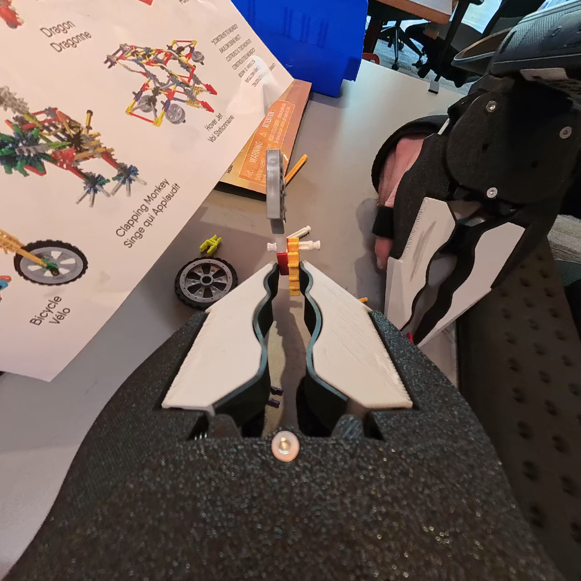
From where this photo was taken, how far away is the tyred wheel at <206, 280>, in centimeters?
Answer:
About 18.9 centimeters.
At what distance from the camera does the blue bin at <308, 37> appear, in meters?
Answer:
That's 0.312 meters.
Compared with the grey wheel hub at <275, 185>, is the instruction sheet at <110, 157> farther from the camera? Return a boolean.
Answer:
False
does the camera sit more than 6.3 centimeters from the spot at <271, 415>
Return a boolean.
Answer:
True
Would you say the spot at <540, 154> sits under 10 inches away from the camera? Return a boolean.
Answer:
True
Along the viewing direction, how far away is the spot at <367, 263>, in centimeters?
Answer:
Estimated at 22.6 centimeters.
